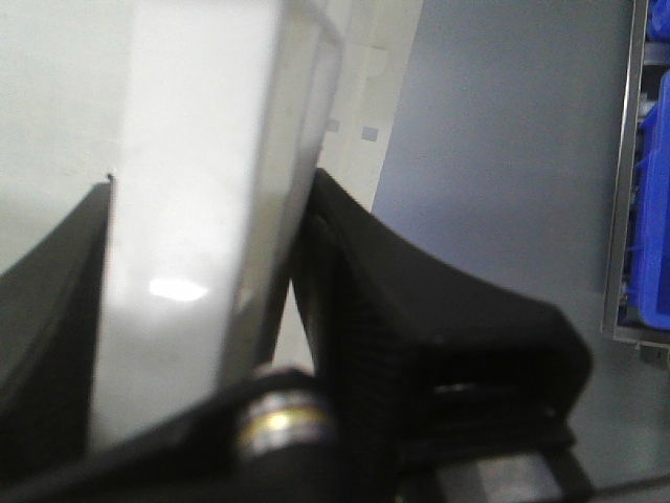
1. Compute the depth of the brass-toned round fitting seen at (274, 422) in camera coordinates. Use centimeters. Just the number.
6.0
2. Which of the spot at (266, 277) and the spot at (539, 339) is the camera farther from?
spot at (266, 277)
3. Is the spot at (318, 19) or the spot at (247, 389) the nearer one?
spot at (247, 389)
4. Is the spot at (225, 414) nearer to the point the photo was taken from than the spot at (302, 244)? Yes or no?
yes
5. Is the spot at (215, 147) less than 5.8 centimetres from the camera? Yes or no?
no
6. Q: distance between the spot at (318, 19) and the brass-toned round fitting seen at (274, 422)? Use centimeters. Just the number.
6.6
